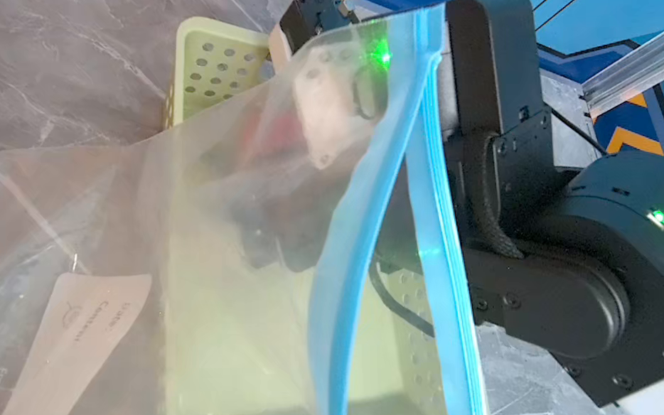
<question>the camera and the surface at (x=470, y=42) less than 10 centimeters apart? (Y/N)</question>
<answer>N</answer>
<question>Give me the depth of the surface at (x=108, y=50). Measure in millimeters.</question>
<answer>365 millimeters</answer>
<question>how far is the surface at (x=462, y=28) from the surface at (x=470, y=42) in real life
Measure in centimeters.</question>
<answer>0.6 centimeters</answer>
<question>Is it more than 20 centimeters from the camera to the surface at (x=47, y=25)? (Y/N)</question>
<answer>Y</answer>
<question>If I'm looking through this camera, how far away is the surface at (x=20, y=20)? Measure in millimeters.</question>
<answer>339 millimeters</answer>
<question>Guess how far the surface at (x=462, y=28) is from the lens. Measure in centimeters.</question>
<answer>17.5 centimeters</answer>
